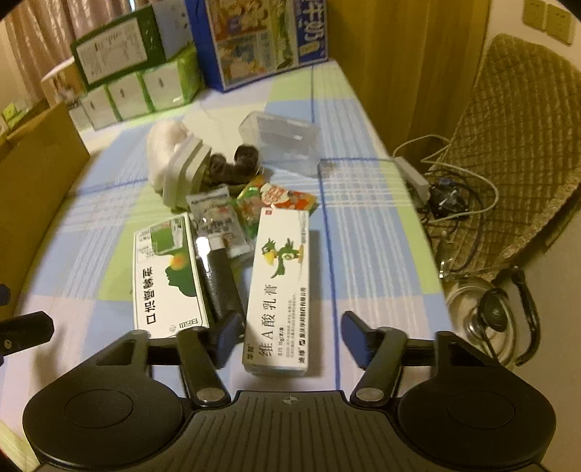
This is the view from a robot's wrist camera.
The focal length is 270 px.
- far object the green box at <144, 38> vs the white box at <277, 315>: the green box
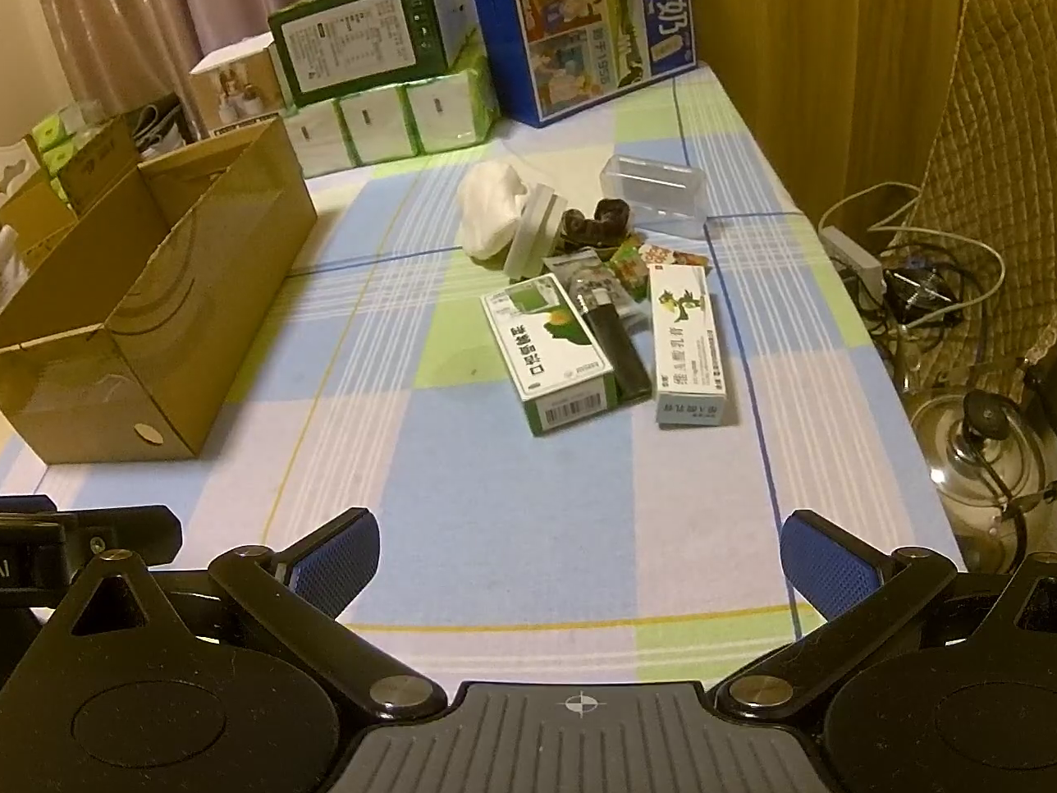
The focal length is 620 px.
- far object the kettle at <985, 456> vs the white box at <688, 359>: the kettle
